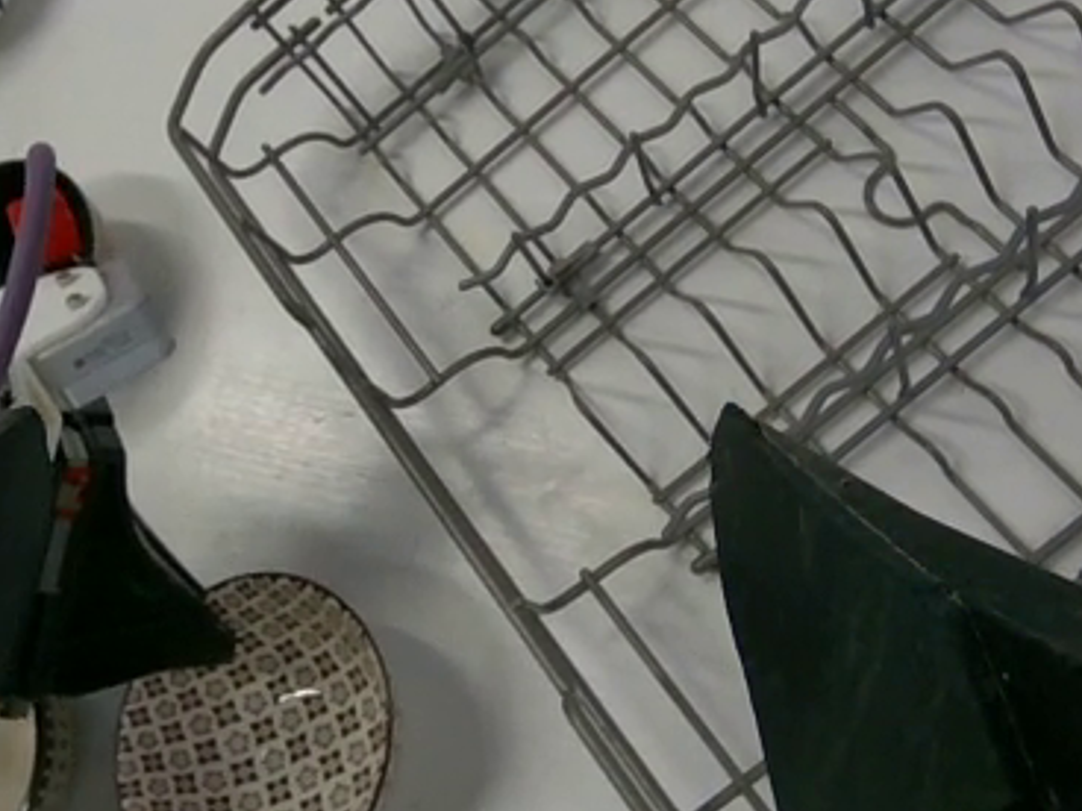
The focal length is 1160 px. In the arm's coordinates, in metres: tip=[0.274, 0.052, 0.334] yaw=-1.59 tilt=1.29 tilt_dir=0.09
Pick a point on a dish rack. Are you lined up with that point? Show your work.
Dish rack: pixel (824, 60)
Spot straight below the gripper: (716, 656)
Error right in the picture ~ 0.069 m
Error up in the picture ~ 0.239 m
Picture right, in the arm's axes = (cos(yaw), sin(yaw)) = (cos(-1.59), sin(-1.59)) = (-0.019, -1.000)
Picture up, in the arm's axes = (-sin(yaw), cos(yaw)) = (1.000, -0.019)
Move = error right * picture right + error up * picture up = 0.069 * (-0.019, -1.000) + 0.239 * (1.000, -0.019) = (0.238, -0.074) m
Goal = tip + move = (0.274, 0.052) + (0.238, -0.074) = (0.512, -0.022) m
Distance to move = sqrt(0.238**2 + (-0.074)**2) = 0.249 m
Lined up (within 0.02 m)? 0.249 >= 0.02, so no
